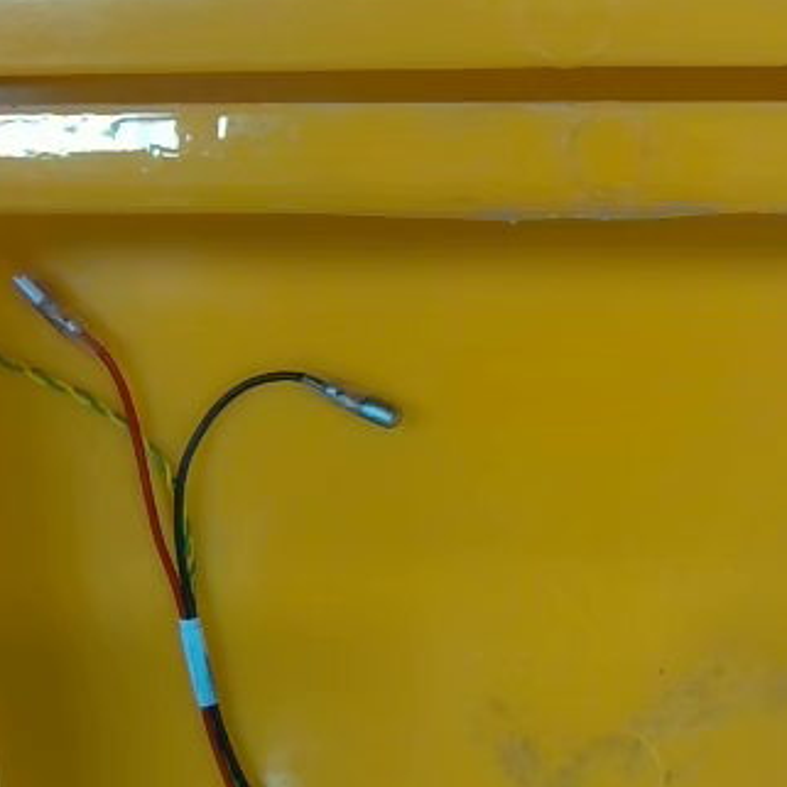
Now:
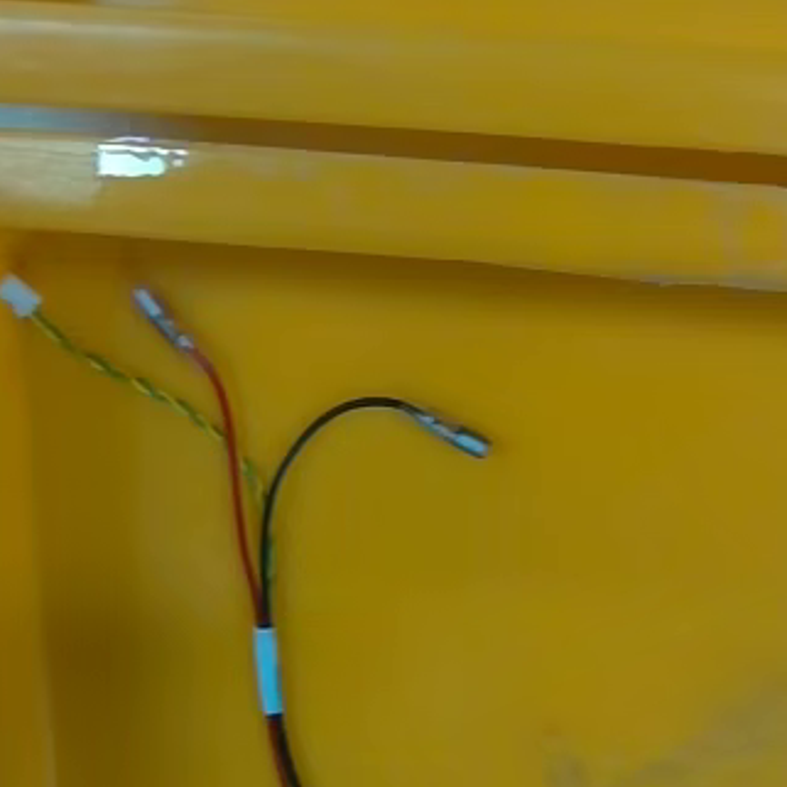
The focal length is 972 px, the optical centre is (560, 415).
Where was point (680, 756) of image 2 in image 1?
[634, 728]
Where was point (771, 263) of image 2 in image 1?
[621, 187]
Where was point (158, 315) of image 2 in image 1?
[41, 300]
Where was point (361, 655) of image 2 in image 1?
[292, 641]
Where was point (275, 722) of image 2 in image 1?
[211, 714]
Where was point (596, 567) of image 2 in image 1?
[527, 535]
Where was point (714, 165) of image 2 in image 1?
[547, 82]
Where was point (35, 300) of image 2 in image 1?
out of view
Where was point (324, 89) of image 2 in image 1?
[113, 34]
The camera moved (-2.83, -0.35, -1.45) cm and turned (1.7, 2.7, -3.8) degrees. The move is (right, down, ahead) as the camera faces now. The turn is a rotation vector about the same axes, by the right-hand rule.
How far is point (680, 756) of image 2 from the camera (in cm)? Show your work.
Match in image 1: (634, 728)
Lens distortion: small
Without the rotation = (634, 728) rotated by (-1.7, -2.7, 3.8) degrees = (567, 762)
Parallax in x = 567 − 680 = -113 px
Pixels from centre = 567 − 560 = 7 px
Depth = (focal length × move right − pixels from centre × move ahead) / parallax = (972 × (-2.83) − 7 × (-1.45)) / (-113) = (-2750.76 − (-10.15)) / (-113) = -2740.61 / (-113) = 24.3 cm
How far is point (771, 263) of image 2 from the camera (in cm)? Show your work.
Match in image 1: (621, 187)
Lens distortion: small
Without the rotation = (621, 187) rotated by (-1.7, -2.7, 3.8) degrees = (589, 221)
Parallax in x = 589 − 771 = -182 px
Pixels from centre = 589 − 560 = 29 px
Depth = (focal length × move right − pixels from centre × move ahead) / parallax = (972 × (-2.83) − 29 × (-1.45)) / (-182) = (-2750.76 − (-42.05)) / (-182) = -2708.71 / (-182) = 14.9 cm
